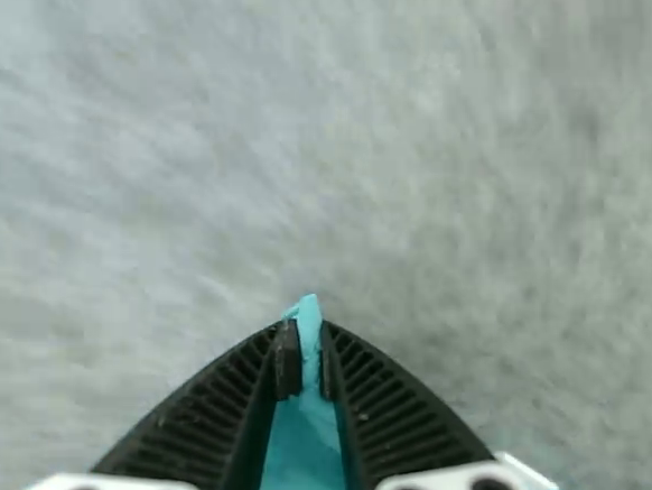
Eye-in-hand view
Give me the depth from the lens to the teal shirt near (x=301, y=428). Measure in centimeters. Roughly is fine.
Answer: 13
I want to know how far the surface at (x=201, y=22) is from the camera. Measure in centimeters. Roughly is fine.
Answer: 11
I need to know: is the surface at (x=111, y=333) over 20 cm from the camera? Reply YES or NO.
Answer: NO
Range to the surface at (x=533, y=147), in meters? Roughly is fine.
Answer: 0.13
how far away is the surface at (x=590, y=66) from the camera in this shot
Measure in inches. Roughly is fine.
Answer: 5
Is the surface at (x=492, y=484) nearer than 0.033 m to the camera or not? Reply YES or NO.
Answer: NO
